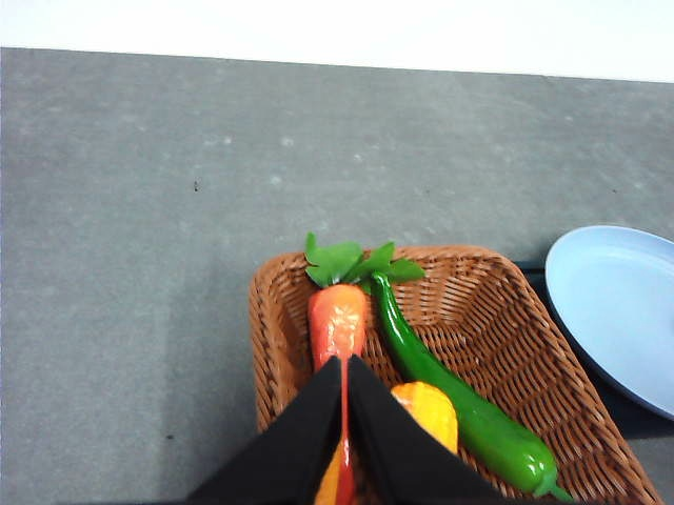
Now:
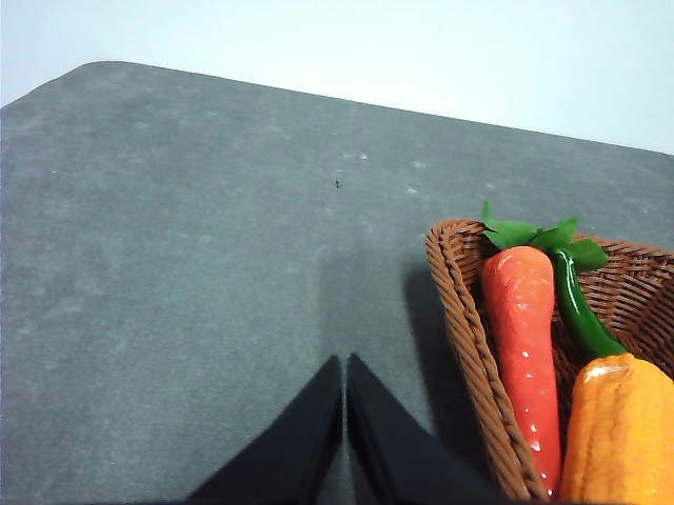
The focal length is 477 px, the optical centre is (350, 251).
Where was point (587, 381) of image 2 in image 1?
hidden
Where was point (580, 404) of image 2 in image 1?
hidden
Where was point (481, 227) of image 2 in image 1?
[305, 262]
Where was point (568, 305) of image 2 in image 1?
[387, 325]
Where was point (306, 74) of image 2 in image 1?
[162, 35]
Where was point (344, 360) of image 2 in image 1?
[185, 412]
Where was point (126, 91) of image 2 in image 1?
out of view
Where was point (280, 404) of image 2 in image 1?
[123, 472]
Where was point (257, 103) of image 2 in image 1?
[109, 83]
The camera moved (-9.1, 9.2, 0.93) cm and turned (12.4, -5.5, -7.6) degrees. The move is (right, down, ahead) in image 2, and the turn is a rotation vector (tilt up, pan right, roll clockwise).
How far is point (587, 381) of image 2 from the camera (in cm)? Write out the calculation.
Match in image 1: hidden, so can't triangulate
Depth ≈ 24.3 cm
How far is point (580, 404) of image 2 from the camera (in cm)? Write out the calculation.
Match in image 1: hidden, so can't triangulate
Depth ≈ 23.4 cm
